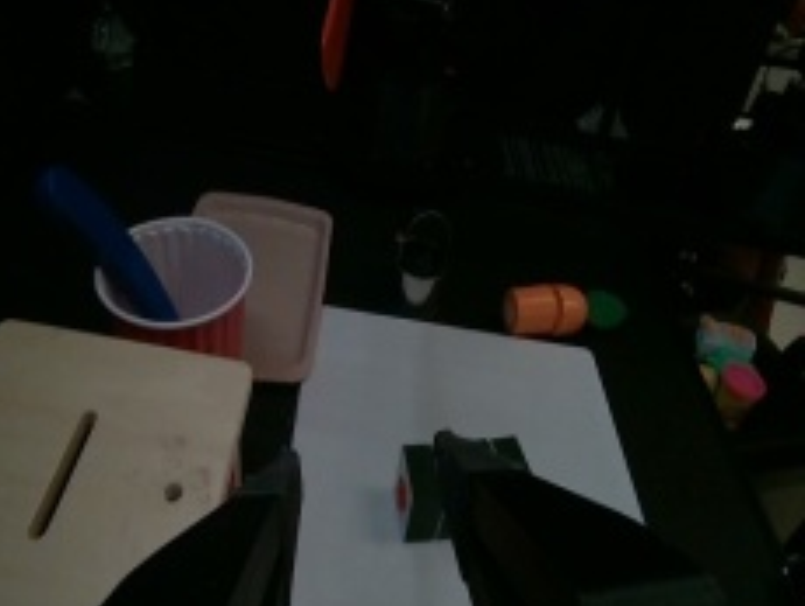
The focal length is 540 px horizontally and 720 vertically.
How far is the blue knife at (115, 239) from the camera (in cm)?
32.9
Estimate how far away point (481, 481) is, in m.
0.105
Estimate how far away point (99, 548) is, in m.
0.235
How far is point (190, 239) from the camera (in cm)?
39.8
